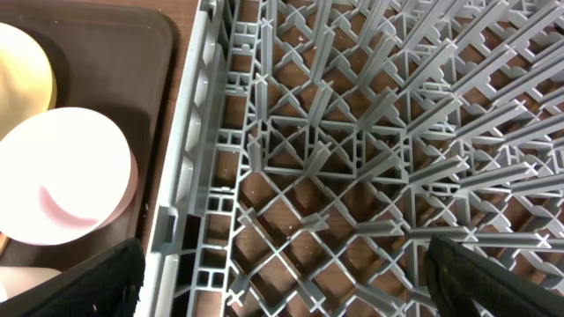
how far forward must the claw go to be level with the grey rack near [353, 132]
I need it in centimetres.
21.3 cm
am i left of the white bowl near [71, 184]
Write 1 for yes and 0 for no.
0
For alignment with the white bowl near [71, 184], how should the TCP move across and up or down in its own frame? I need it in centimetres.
left: 20.8 cm, down: 7.1 cm
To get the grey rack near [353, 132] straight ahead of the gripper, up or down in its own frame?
down
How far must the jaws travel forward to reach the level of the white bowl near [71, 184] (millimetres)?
172 mm
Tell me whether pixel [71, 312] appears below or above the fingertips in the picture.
below
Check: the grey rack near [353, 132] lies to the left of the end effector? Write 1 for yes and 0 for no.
0
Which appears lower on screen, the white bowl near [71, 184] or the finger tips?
the finger tips
